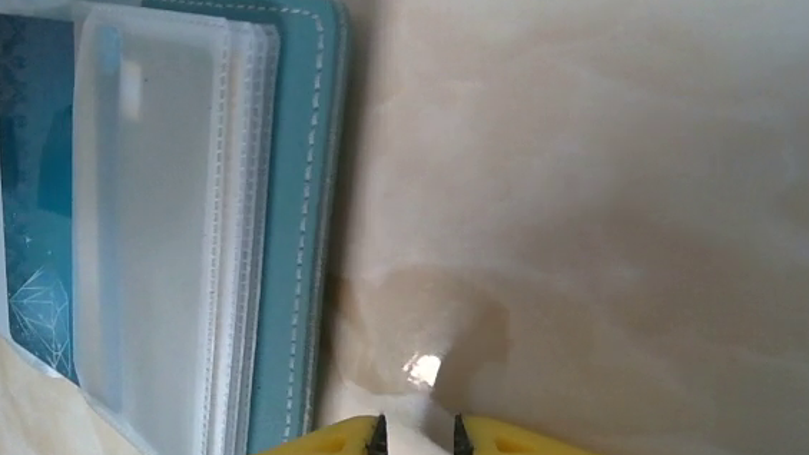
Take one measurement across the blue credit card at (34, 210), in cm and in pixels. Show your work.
True size ≈ 8.6 cm
Edges: (33, 17), (36, 356)
Size in the image = √((36 − 33)² + (356 − 17)²) = 339 px
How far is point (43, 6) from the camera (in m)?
0.122
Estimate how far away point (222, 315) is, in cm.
10.0
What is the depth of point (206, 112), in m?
0.092
